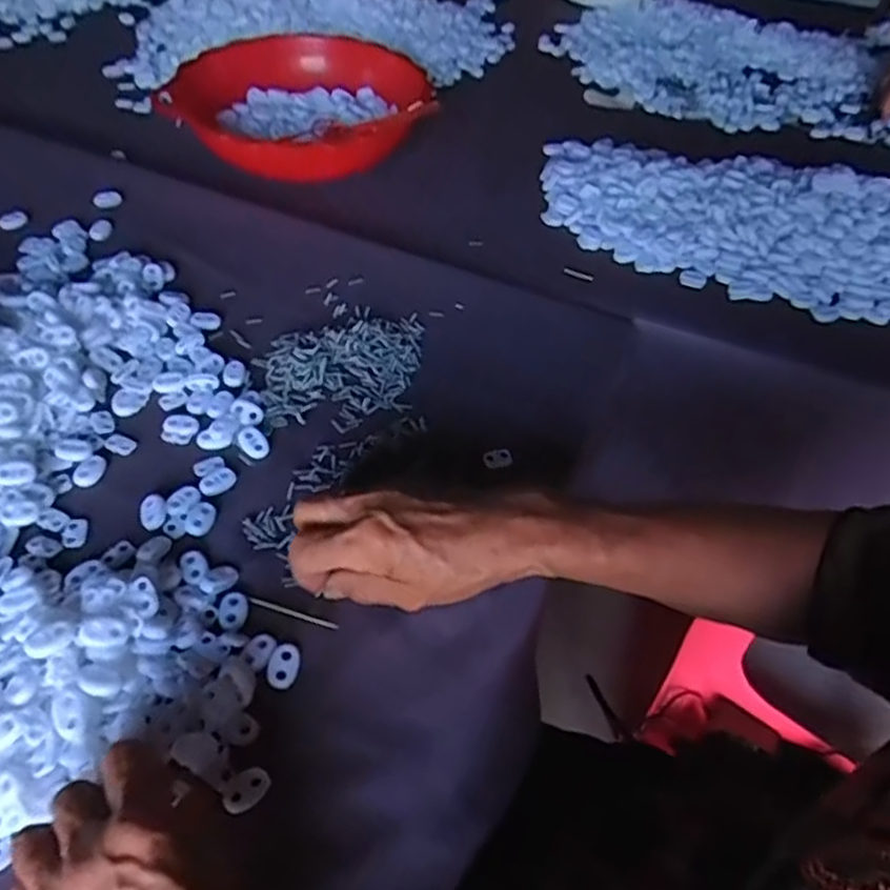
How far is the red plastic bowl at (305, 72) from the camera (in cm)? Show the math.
Endpoints: (153, 100), (432, 100)
Physical size ≈ 26.6 cm
Apparent size = 432 − 153 = 279 px
Focal length ≈ 740 px
Depth = focal length × physical size ÷ apparent size = 740 × 26.6 ÷ 279 = 70.6 cm
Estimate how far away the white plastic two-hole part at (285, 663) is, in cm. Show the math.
Endpoints: (284, 643), (283, 690)
Physical size ≈ 2.5 cm
Apparent size = √((284 − 283)² + (690 − 643)²) = 47 px
Depth = focal length × physical size ÷ apparent size = 740 × 2.5 ÷ 47 = 39.4 cm
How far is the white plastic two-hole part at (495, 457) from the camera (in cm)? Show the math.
Endpoints: (482, 459), (513, 459)
Physical size ≈ 2.0 cm
Apparent size = 513 − 482 = 31 px
Depth = focal length × physical size ÷ apparent size = 740 × 2.0 ÷ 31 = 47.7 cm
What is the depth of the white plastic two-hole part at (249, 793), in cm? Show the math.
Endpoints: (222, 802), (270, 778)
Physical size ≈ 2.5 cm
Apparent size = √((270 − 222)² + (802 − 778)²) = 54 px
Depth = focal length × physical size ÷ apparent size = 740 × 2.5 ÷ 54 = 34.3 cm
